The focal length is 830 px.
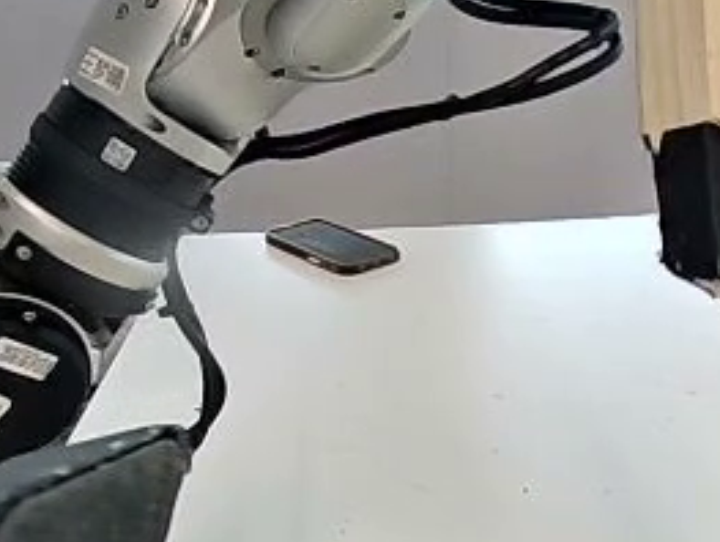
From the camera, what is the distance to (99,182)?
0.316 meters

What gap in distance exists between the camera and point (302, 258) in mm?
883

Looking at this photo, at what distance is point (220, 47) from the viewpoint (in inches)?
11.79

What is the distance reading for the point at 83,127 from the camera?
0.315 meters

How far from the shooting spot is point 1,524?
0.222ft

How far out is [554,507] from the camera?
45.2 centimetres

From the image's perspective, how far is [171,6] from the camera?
300mm

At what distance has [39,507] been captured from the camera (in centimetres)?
7.2

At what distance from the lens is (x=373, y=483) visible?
1.615 ft
